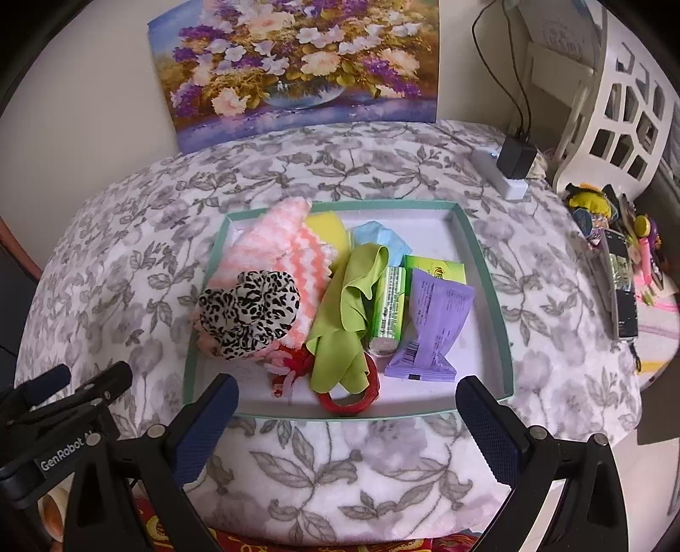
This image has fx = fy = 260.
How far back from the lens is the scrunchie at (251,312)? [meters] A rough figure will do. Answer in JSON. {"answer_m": 0.17}
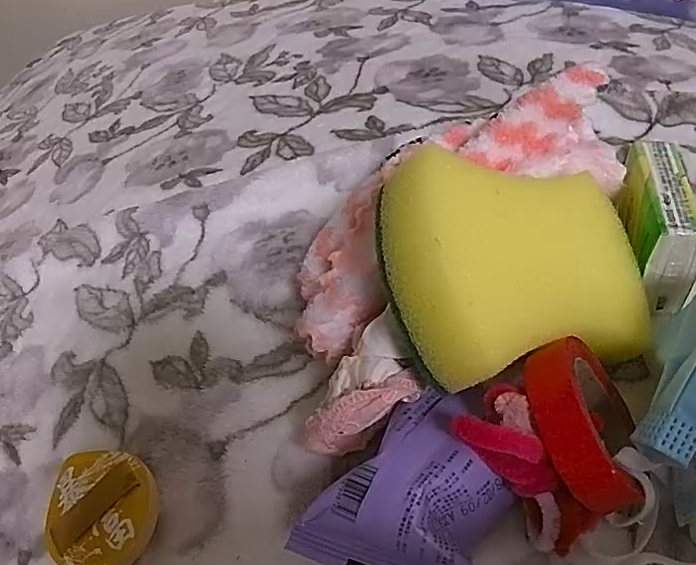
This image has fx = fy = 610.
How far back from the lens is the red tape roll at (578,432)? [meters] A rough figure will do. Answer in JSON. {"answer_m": 0.16}
